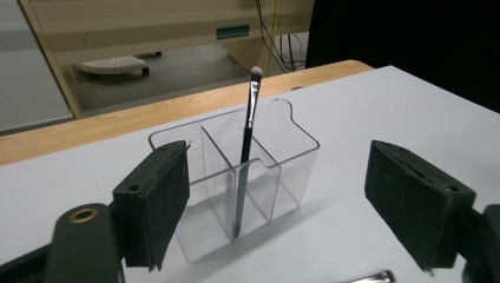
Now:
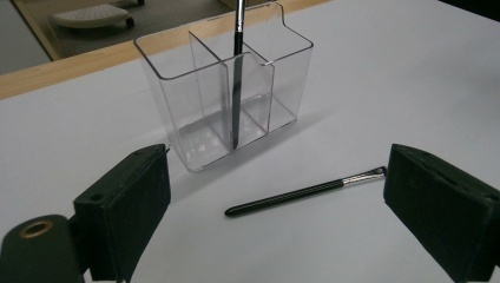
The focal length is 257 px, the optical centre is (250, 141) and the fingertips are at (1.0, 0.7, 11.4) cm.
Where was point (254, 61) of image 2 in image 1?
[261, 165]
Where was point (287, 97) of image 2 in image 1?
[292, 181]
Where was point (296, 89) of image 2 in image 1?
[302, 172]
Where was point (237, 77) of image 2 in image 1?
[244, 178]
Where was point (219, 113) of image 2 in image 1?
[223, 195]
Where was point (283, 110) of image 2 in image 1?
[287, 196]
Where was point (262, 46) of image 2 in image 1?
[270, 139]
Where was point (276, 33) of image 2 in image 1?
[284, 127]
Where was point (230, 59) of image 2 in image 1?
[239, 166]
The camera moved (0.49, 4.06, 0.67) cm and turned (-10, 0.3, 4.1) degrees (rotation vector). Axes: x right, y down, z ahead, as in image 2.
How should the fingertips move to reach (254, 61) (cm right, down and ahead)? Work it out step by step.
Match in image 1: (261, 165)
Lens distortion: small
Corrected for the turn = (261, 165) rotated by (10, -0.3, -4.1) degrees = (260, 119)
Shift in y = 119 - 61 = 58 px
Pixels from centre = 119 - 141 = -22 px
Depth = (focal length * move down - pixels from centre * move ahead) / shift = (257 * 4.06 - (-22) * 0.67) / 58 = (1043.42 - (-14.74)) / 58 = 1058.16 / 58 = 18.2 cm
Right of the camera = (x - centre x) * depth / focal length = (254 - 250) * 18.2 / 257 = 0.3 cm
Down from the camera = (y - centre y) * depth / focal length = (61 - 141) * 18.2 / 257 = -5.7 cm
Offset = (right, down, depth) - fingertips = (0.3, -5.7, 18.2) - (1.0, 0.7, 11.4) = (-0.7, -6.4, 6.8) cm
Would the fingertips close on that exact spot? no
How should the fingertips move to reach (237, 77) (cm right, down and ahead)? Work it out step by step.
Match in image 1: (244, 178)
Lens distortion: small
Corrected for the turn = (244, 178) rotated by (10, -0.3, -4.1) degrees = (244, 133)
Shift in y = 133 - 77 = 56 px
Pixels from centre = 133 - 141 = -8 px
Depth = (focal length * move down - pixels from centre * move ahead) / shift = (257 * 4.06 - (-8) * 0.67) / 56 = (1043.42 - (-5.36)) / 56 = 1048.78 / 56 = 18.7 cm
Right of the camera = (x - centre x) * depth / focal length = (237 - 250) * 18.7 / 257 = -0.9 cm
Down from the camera = (y - centre y) * depth / focal length = (77 - 141) * 18.7 / 257 = -4.7 cm
Offset = (right, down, depth) - fingertips = (-0.9, -4.7, 18.7) - (1.0, 0.7, 11.4) = (-1.9, -5.4, 7.3) cm
Would the fingertips close on that exact spot? no
